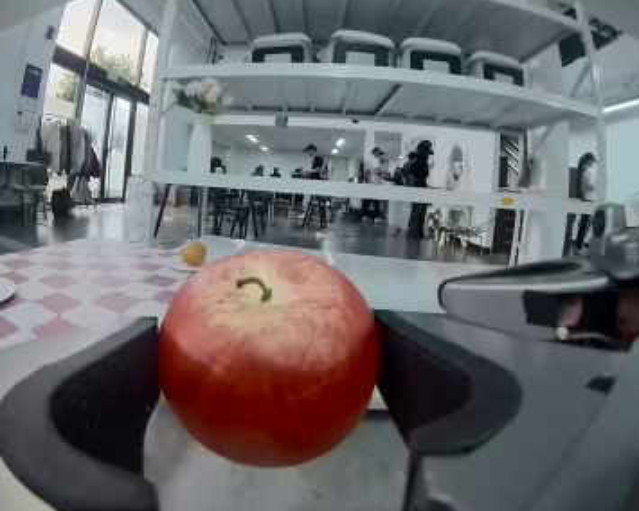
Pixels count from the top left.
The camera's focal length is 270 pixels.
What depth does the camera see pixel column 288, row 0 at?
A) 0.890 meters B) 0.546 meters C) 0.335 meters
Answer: A
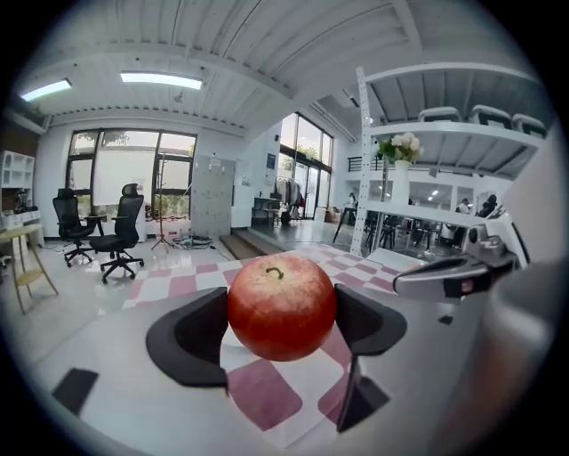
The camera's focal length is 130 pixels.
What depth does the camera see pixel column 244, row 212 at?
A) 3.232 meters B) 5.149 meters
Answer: A
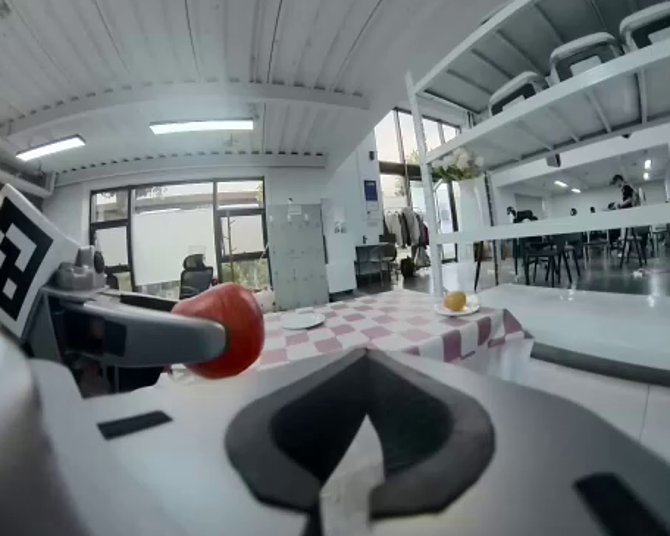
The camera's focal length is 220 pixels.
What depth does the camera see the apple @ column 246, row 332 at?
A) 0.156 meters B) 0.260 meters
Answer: A
